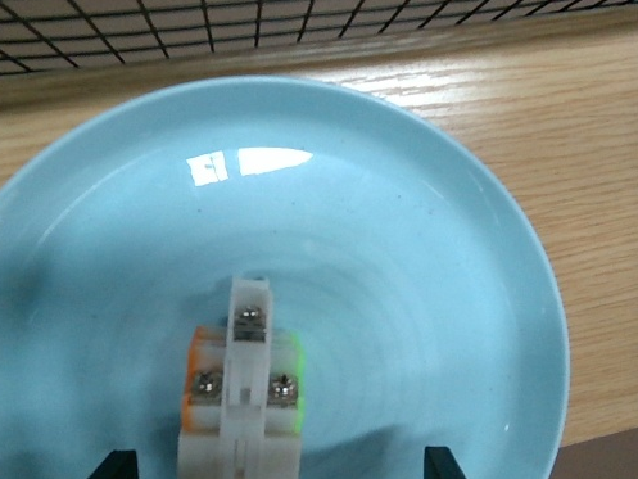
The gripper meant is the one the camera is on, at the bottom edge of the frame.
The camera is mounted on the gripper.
To reach the plate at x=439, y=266, the hand has to go right.
In the end effector's frame, the plate's up/down displacement from the approach line is 64 millimeters up.
Relative to the jaws, the side-to-side position of the red button is 7 millimeters left.
